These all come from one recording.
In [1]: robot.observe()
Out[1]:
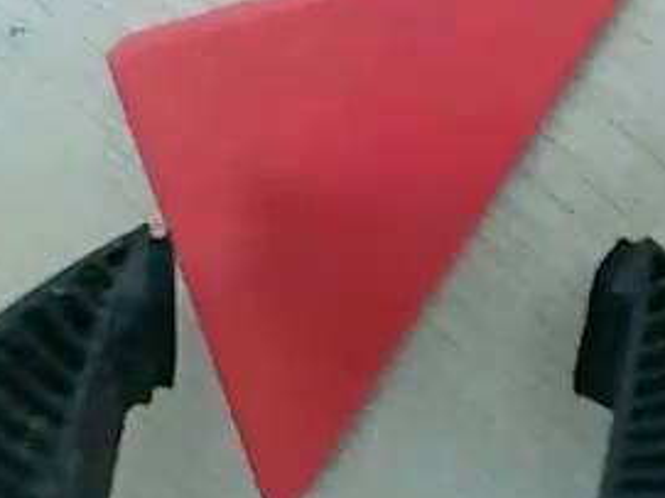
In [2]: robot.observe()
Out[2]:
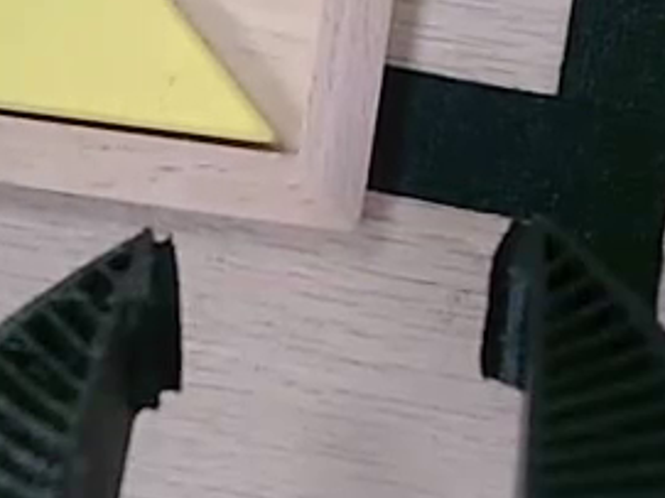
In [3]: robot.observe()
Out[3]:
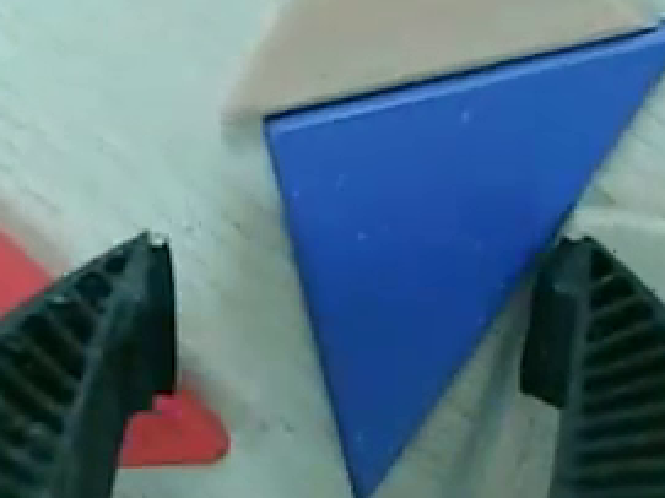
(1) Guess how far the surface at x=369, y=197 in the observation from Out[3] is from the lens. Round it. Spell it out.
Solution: thirteen centimetres
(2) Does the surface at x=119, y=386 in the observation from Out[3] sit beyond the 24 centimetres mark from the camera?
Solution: no
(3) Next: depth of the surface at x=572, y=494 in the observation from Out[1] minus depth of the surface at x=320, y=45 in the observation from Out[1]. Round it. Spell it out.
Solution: three centimetres
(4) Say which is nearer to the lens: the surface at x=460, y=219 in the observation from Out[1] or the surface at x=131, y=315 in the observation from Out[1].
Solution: the surface at x=131, y=315 in the observation from Out[1]
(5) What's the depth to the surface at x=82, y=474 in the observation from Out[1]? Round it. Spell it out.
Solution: ten centimetres
